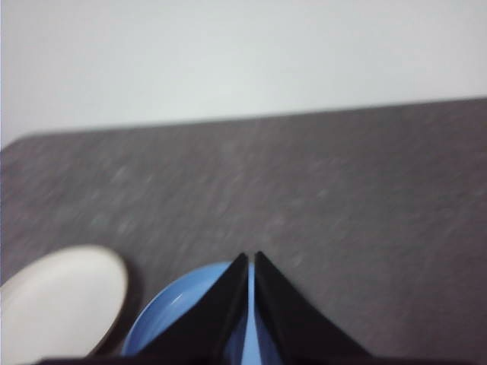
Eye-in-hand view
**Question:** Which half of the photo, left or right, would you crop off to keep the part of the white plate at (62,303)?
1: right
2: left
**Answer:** 1

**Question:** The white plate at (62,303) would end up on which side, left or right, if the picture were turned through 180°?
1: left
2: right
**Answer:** 2

